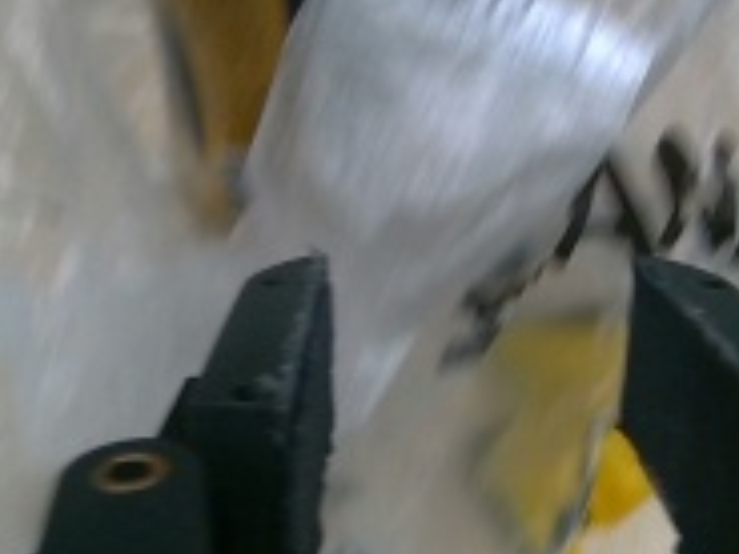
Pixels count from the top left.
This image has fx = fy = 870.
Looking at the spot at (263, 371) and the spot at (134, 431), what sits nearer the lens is the spot at (263, 371).
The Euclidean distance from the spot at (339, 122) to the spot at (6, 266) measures 5.2 inches.
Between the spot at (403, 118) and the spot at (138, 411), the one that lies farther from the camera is the spot at (138, 411).
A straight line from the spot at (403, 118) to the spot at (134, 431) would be 4.6 inches long.
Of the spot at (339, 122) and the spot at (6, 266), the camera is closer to the spot at (339, 122).
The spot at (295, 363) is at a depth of 3.2 inches.
